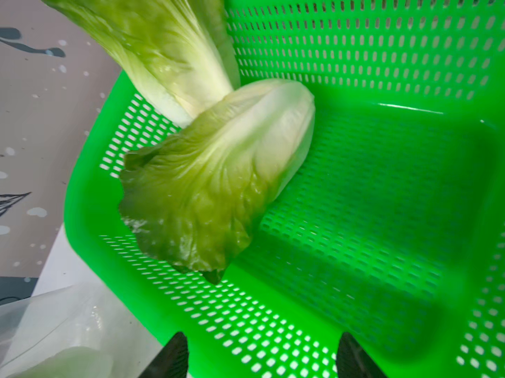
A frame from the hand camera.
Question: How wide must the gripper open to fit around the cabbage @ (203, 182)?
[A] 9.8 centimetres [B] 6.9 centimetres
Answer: [A]

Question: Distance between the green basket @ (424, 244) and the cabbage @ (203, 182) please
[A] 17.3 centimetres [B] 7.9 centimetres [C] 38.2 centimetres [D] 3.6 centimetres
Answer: [A]

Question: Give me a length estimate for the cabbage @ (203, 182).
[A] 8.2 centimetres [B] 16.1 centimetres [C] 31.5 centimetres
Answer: [B]

